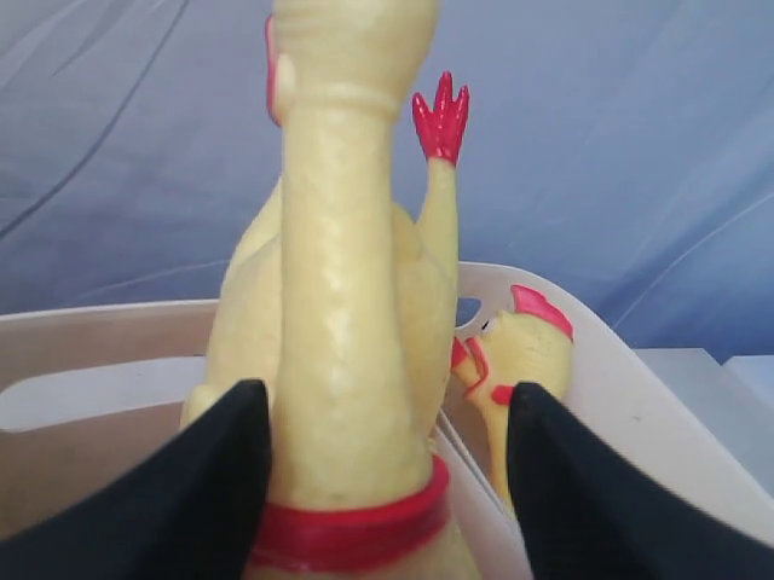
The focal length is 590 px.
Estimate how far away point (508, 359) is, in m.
0.322
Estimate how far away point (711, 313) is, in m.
0.956
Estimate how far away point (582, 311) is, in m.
0.380
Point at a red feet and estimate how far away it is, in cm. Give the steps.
Pixel: (439, 126)
Edges: (413, 109), (466, 121)
Size in the image = sqrt((466 - 413)**2 + (121 - 109)**2) = 54 px
Actual size ~ 2.6 cm
Depth = focal length * actual size / size in the image = 590 * 2.6 / 54 = 28.4 cm
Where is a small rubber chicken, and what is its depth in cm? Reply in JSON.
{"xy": [525, 343], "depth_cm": 32.2}
